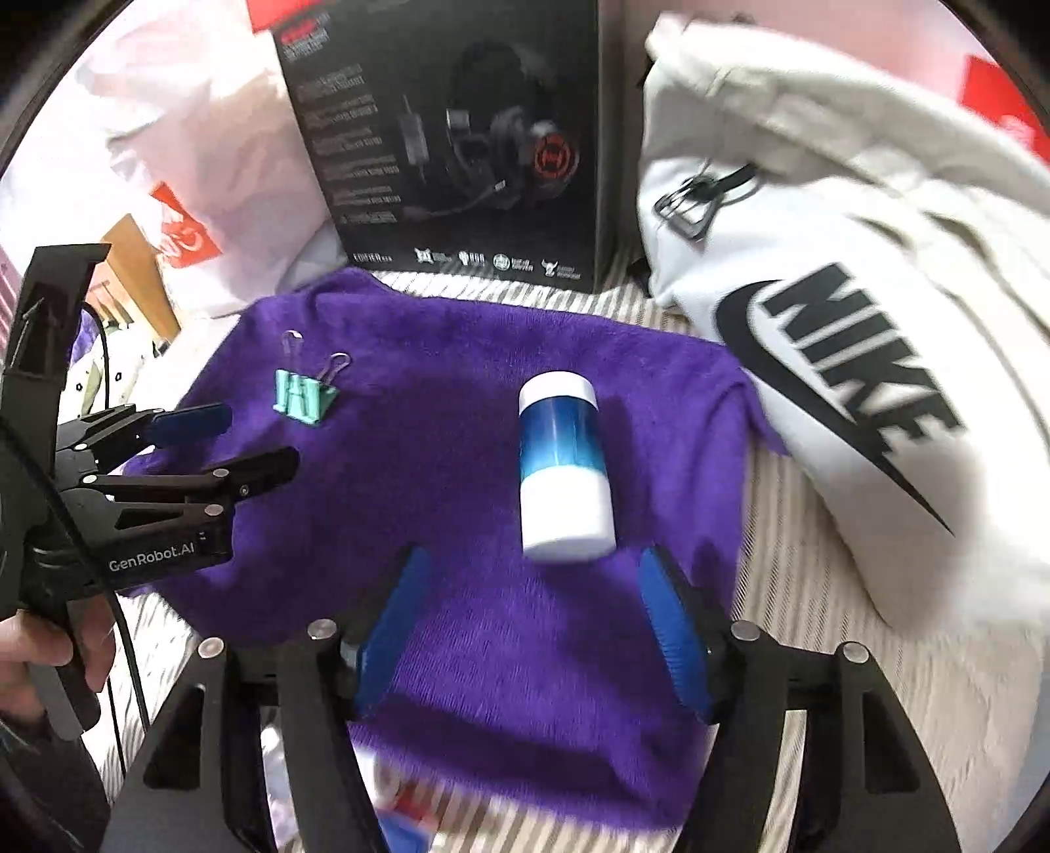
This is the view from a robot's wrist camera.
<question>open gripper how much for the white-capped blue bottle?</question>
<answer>0.034m.</answer>
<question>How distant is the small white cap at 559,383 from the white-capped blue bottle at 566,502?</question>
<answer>0.055m.</answer>
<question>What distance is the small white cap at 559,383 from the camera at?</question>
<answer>0.172m.</answer>
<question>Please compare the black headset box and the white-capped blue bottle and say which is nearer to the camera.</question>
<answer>The white-capped blue bottle.</answer>
